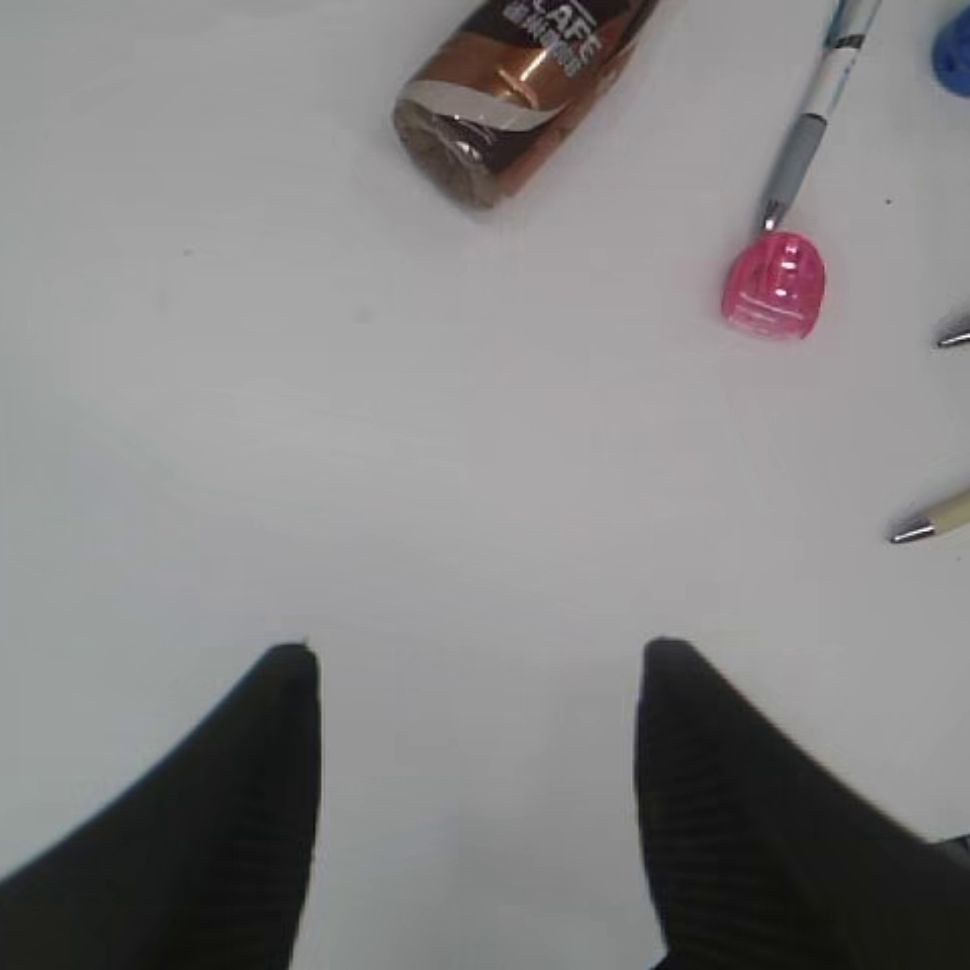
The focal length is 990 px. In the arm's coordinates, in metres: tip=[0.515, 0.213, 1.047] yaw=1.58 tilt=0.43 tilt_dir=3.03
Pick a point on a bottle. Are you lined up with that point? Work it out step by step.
Bottle: pixel (520, 75)
Spot straight below the gripper: (426, 570)
Gap right in the image ≈ 0.030 m
Gap up in the image ≈ 0.180 m
Image right, in the arm's axes = (cos(yaw), sin(yaw)) = (cos(1.58), sin(1.58)) = (-0.009, 1.000)
Image up, in the arm's axes = (-sin(yaw), cos(yaw)) = (-1.000, -0.009)
Move = gap right × image right + gap up × image up = 0.030 × (-0.009, 1.000) + 0.180 × (-1.000, -0.009) = (-0.180, 0.028) m
Goal = tip + move = (0.515, 0.213) + (-0.180, 0.028) = (0.335, 0.241) m
Length of the move = √((-0.180)² + 0.028²) = 0.182 m
Lined up (within 0.02 m)? 0.182 ≥ 0.02, so no
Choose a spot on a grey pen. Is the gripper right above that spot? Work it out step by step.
Grey pen: pixel (789, 182)
Spot straight below the gripper: (426, 570)
Gap right in the image ≈ 0.146 m
Gap up in the image ≈ 0.161 m
Image right, in the arm's axes = (cos(yaw), sin(yaw)) = (cos(1.58), sin(1.58)) = (-0.009, 1.000)
Image up, in the arm's axes = (-sin(yaw), cos(yaw)) = (-1.000, -0.009)
Move = gap right × image right + gap up × image up = 0.146 × (-0.009, 1.000) + 0.161 × (-1.000, -0.009) = (-0.162, 0.145) m
Goal = tip + move = (0.515, 0.213) + (-0.162, 0.145) = (0.353, 0.358) m
Length of the move = √((-0.162)² + 0.145²) = 0.217 m
Lined up (within 0.02 m)? 0.217 ≥ 0.02, so no
